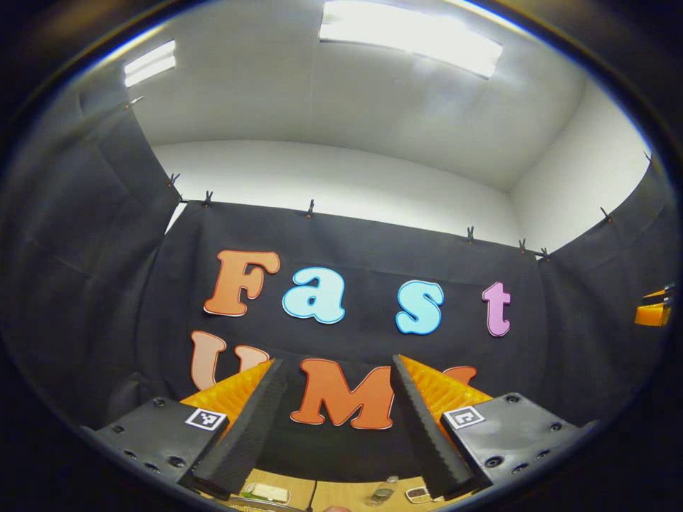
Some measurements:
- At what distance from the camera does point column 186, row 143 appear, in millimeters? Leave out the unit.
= 1386
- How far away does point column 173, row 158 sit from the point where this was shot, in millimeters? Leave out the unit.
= 1303
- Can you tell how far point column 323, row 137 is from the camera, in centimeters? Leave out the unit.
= 141.2
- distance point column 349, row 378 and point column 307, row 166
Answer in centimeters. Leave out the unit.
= 134.4
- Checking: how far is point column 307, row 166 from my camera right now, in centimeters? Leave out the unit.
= 134.1
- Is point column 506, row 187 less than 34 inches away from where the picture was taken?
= No
